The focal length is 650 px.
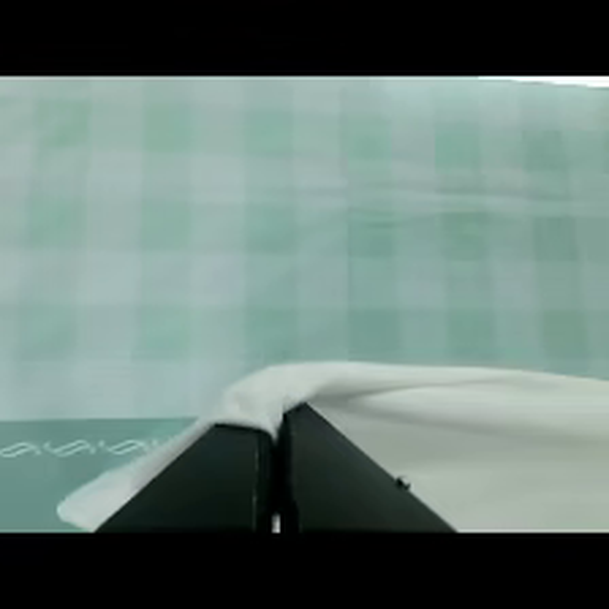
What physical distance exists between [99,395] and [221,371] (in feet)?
0.272

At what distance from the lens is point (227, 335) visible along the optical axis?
456 mm

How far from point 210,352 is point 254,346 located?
0.030m

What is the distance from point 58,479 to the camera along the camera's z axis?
41.7 cm

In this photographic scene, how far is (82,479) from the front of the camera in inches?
16.56

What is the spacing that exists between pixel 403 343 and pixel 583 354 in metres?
0.140

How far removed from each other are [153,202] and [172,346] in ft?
0.345

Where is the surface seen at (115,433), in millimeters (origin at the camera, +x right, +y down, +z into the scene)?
(-111, 78, 430)

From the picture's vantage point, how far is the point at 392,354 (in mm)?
472

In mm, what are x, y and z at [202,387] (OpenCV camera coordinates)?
(-55, 49, 446)

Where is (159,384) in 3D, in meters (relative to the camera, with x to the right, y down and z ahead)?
(-0.084, 0.047, 0.442)

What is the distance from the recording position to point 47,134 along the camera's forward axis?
465mm

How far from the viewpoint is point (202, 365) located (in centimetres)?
44.9

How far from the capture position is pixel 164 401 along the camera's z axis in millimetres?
440

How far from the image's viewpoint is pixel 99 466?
424 mm

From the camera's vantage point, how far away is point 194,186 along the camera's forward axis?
1.554 feet
